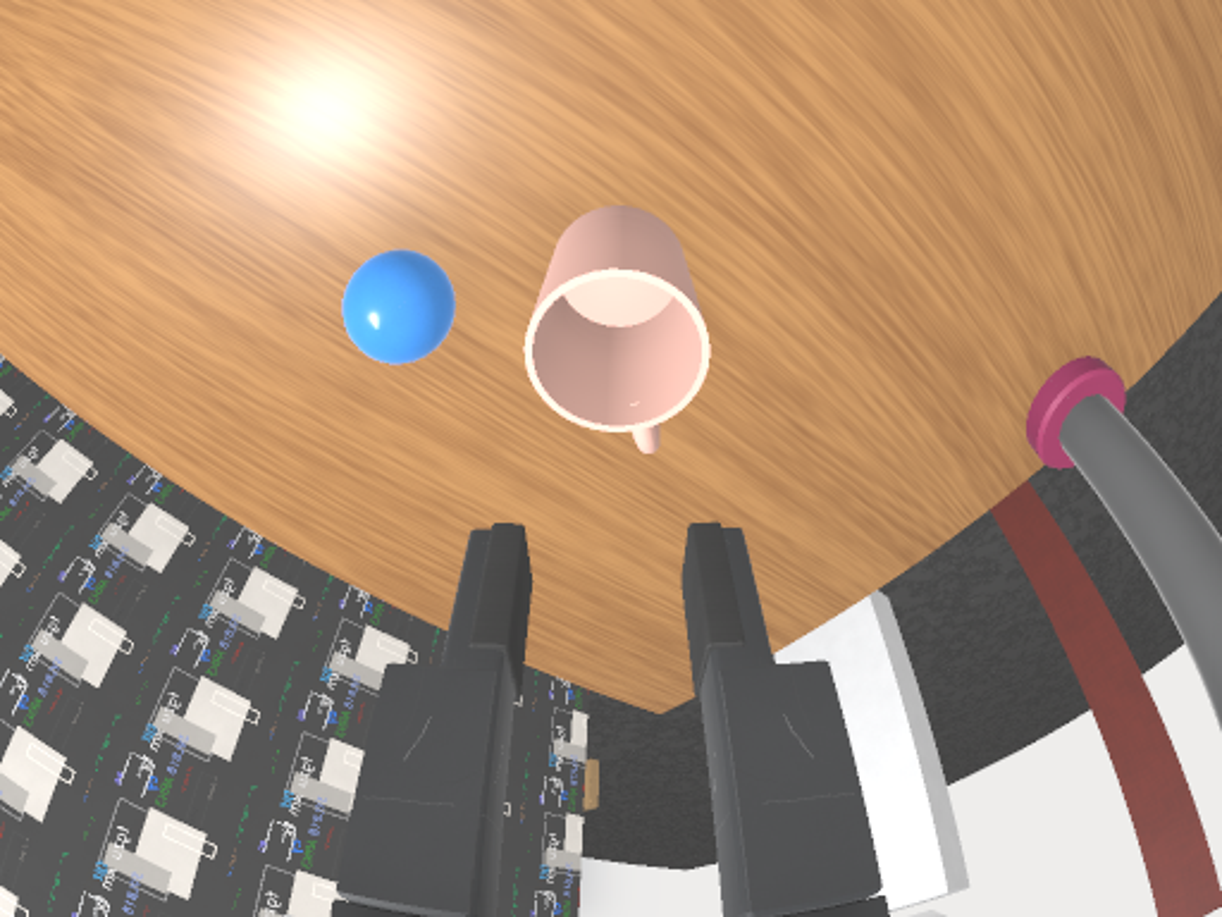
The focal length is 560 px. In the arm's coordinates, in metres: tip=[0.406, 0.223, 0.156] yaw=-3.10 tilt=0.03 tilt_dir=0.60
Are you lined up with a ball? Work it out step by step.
Ball: at (399, 306)
Spot straight below the gripper: (615, 293)
Gap right in the picture ≈ -0.096 m
Gap up in the picture ≈ 0.016 m (as if seen from straight overhead; perspective puts the point's pixel below the landing spot)
Picture right, in the arm's axes = (cos(yaw), sin(yaw)) = (cos(-3.10), sin(-3.10)) = (-0.999, -0.042)
Picture up, in the arm's axes = (-sin(yaw), cos(yaw)) = (0.042, -0.999)
Move = gap right · picture right + gap up · picture up = -0.096 · (-0.999, -0.042) + 0.016 · (0.042, -0.999) = (0.097, -0.012) m
Goal = tip + move = (0.406, 0.223) + (0.097, -0.012) = (0.503, 0.211) m
Length of the move = √(0.097² + (-0.012)²) = 0.098 m
Lined up (within 0.02 m)? 0.098 ≥ 0.02, so no
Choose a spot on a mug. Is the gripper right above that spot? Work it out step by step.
Mug: at (619, 325)
Spot straight below the gripper: (615, 293)
Gap right in the picture ≈ 0.003 m
Gap up in the picture ≈ -0.019 m
Picture right, in the arm's axes = (cos(yaw), sin(yaw)) = (cos(-3.10), sin(-3.10)) = (-0.999, -0.042)
Picture up, in the arm's axes = (-sin(yaw), cos(yaw)) = (0.042, -0.999)
Move = gap right · picture right + gap up · picture up = 0.003 · (-0.999, -0.042) + (-0.019) · (0.042, -0.999) = (-0.004, 0.019) m
Goal = tip + move = (0.406, 0.223) + (-0.004, 0.019) = (0.402, 0.242) m
Length of the move = √((-0.004)² + 0.019²) = 0.019 m
Lined up (within 0.02 m)? 0.019 < 0.02, so yes
